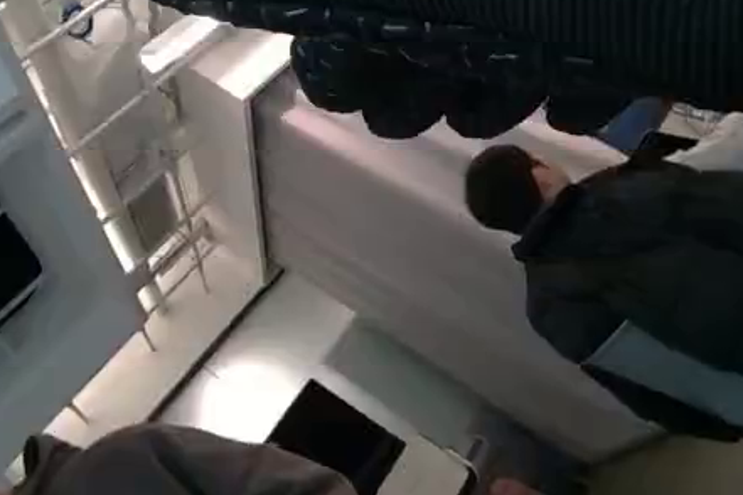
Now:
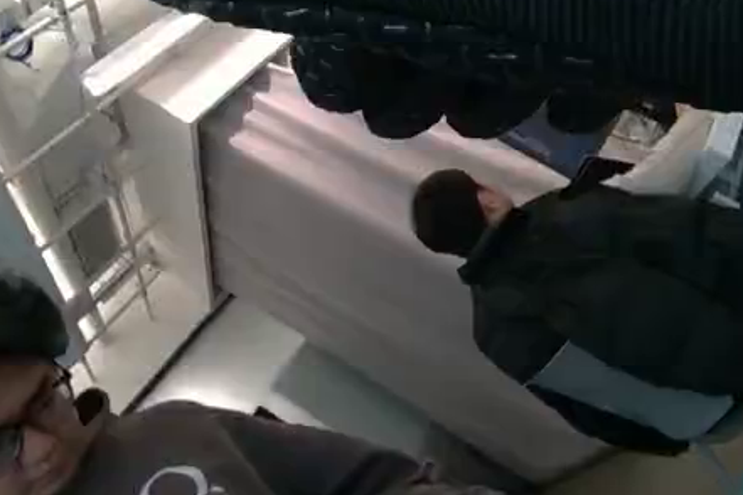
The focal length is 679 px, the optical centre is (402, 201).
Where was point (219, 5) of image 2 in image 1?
on the gripper
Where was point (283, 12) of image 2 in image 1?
on the gripper
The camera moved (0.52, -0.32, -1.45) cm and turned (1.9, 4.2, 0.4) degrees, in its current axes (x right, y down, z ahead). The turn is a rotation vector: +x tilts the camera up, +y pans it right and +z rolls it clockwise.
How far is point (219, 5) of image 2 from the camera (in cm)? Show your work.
Same point in image 1: it moves with the camera, so can't triangulate
Estimated depth ~ 8.6 cm
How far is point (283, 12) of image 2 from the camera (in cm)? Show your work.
Same point in image 1: it moves with the camera, so can't triangulate
Estimated depth ~ 8.4 cm
